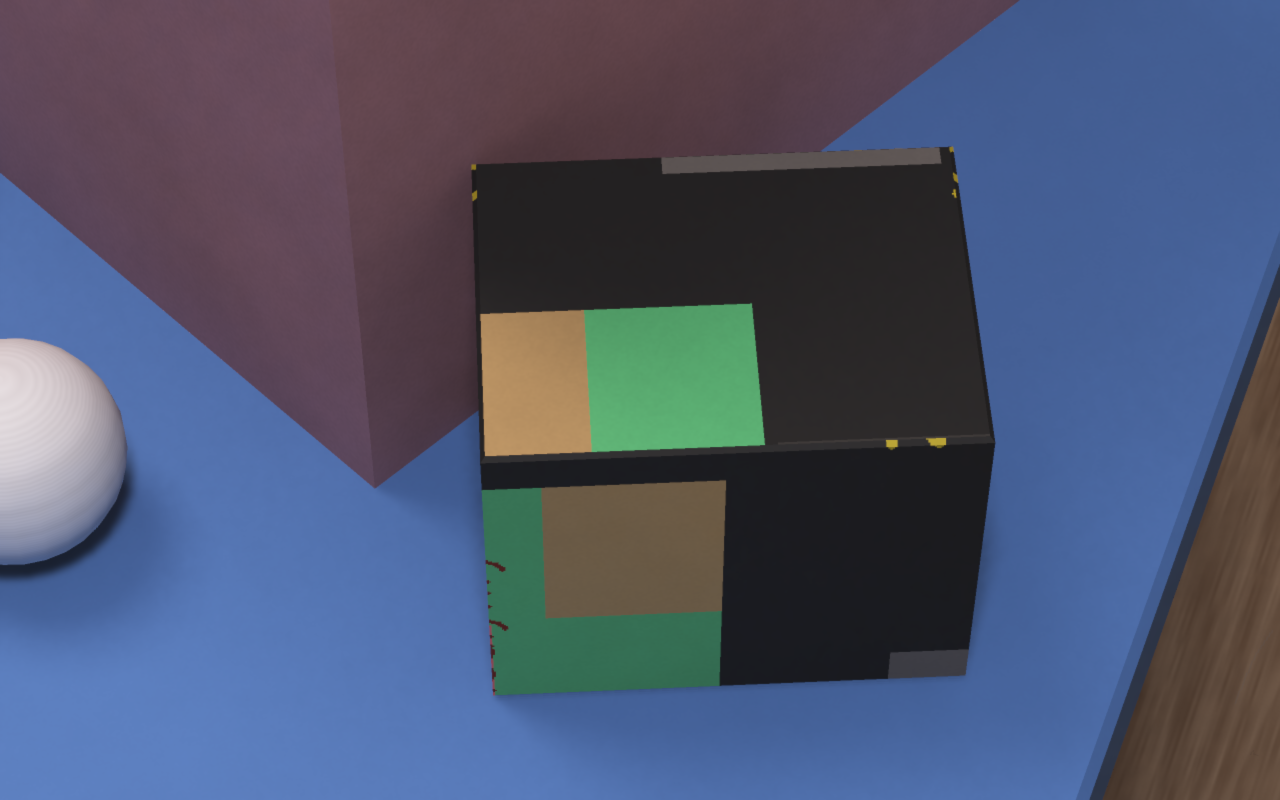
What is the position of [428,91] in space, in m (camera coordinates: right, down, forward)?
(-0.035, -0.051, 0.588)

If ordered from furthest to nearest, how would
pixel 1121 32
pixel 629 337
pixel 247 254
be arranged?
pixel 1121 32
pixel 247 254
pixel 629 337

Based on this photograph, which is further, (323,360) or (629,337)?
(323,360)

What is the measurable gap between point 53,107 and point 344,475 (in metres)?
0.087

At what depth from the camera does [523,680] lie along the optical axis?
0.618m

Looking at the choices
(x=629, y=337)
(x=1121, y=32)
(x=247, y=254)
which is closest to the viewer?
(x=629, y=337)

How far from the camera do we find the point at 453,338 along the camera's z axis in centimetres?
64.0

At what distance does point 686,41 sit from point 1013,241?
0.086m

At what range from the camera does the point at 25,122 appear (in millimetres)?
674

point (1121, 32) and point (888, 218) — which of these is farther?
point (1121, 32)

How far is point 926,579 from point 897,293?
49 millimetres

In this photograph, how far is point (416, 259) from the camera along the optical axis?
0.615 metres

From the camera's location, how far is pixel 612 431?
22.55 inches

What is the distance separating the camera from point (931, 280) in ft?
1.944

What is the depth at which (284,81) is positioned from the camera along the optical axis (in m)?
0.581

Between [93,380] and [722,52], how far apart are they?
0.420 ft

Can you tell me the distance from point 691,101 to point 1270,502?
787mm

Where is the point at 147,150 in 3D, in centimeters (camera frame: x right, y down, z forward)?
(-8.8, -4.4, 63.8)

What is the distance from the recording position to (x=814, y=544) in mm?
592

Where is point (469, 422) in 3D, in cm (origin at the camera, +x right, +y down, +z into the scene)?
(-3.1, 0.4, 66.0)

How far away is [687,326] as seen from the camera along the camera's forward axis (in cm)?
58.6

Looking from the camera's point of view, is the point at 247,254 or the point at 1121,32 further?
the point at 1121,32

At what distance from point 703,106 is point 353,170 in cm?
9.5
